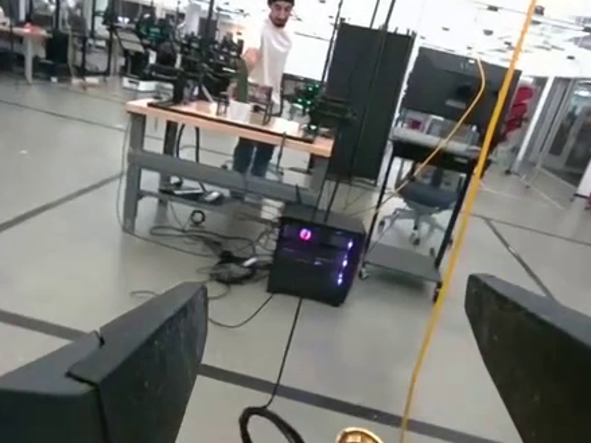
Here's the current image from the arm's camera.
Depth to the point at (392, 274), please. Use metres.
The depth is 3.131 m.
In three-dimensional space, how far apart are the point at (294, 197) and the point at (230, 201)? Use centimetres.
Straight line: 64.1 cm.
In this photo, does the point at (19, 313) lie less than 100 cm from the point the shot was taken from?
no
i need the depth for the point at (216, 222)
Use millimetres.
Depth: 3260 mm.
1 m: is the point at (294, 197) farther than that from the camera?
yes
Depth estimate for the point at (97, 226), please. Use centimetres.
Roughly 282.2 cm.
